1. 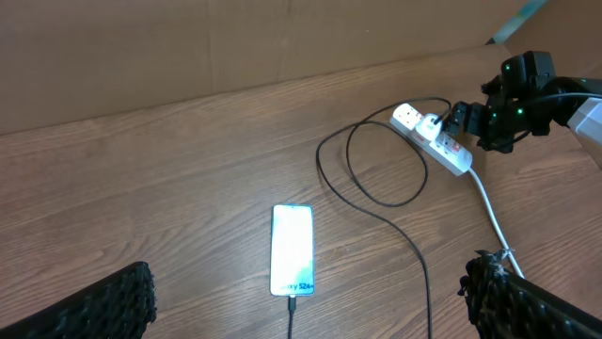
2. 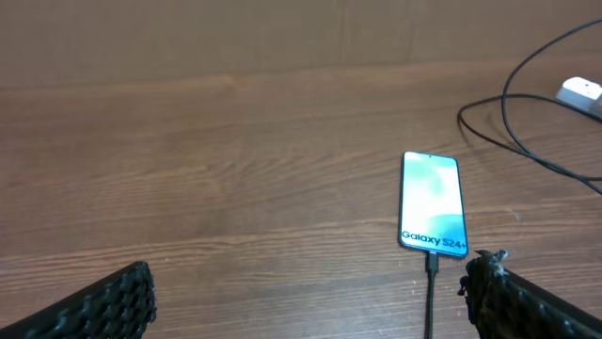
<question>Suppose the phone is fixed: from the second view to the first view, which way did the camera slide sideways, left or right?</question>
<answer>right</answer>
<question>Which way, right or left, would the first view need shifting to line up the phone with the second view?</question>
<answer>right</answer>
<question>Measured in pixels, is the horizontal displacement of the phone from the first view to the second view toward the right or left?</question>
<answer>right</answer>
